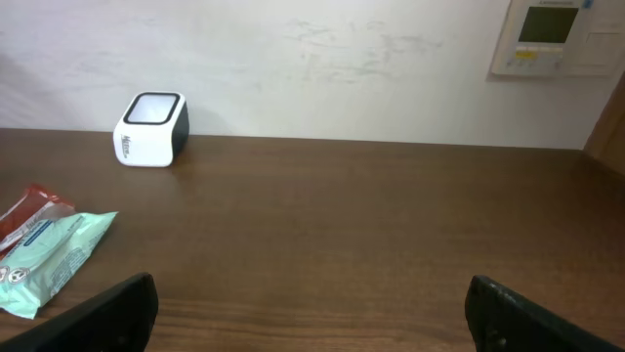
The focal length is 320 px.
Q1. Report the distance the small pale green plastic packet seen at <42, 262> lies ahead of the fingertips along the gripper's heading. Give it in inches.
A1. 5.6

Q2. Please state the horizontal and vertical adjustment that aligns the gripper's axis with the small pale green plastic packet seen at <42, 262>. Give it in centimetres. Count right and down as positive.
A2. [-23.2, 11.0]

